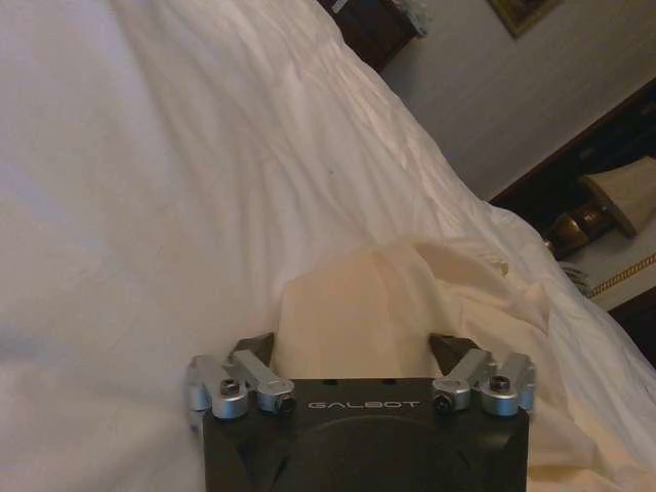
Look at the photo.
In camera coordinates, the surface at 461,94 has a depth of 3.250 m.
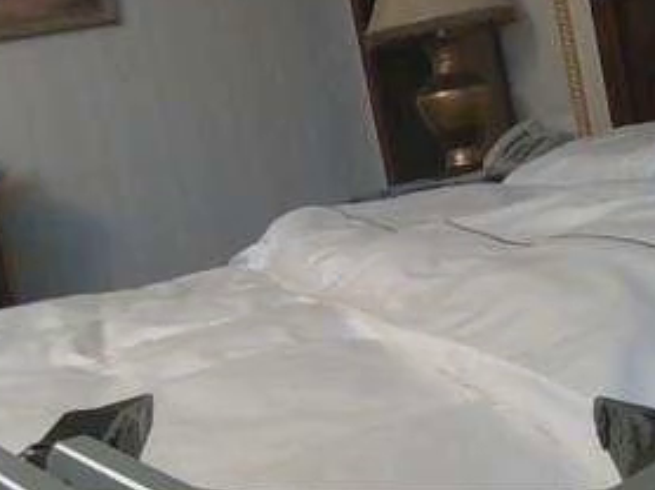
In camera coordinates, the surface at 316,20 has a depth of 3.869 m.
